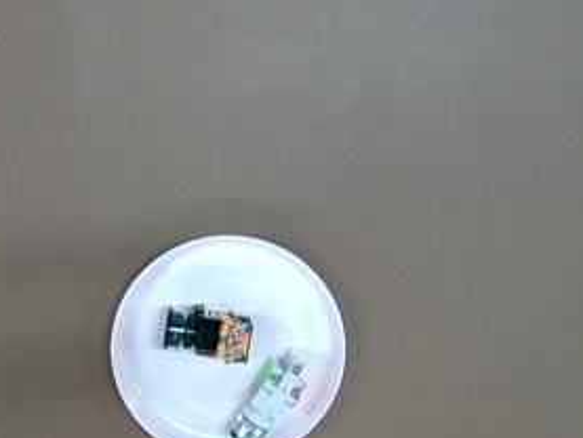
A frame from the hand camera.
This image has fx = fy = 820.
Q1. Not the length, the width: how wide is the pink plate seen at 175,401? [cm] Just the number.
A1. 18.4

